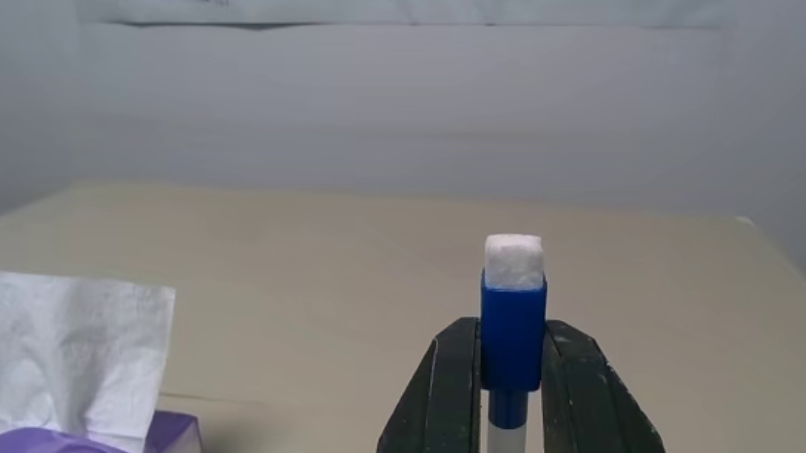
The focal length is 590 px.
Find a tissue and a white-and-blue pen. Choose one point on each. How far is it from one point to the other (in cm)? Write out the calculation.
Tissue: at (74, 350), depth ~ 33.0 cm
White-and-blue pen: at (515, 280), depth ~ 11.5 cm
Offset across the image ~ 22.8 cm
Depth offset = 33.0 - 11.5 = 21.5 cm
Total distance = sqrt(offset across the image**2 + depth offset**2) = sqrt(22.8**2 + 21.5**2) = 31.3 cm
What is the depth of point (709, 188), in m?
1.38
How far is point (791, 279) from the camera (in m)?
0.76
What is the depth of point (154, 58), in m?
1.41
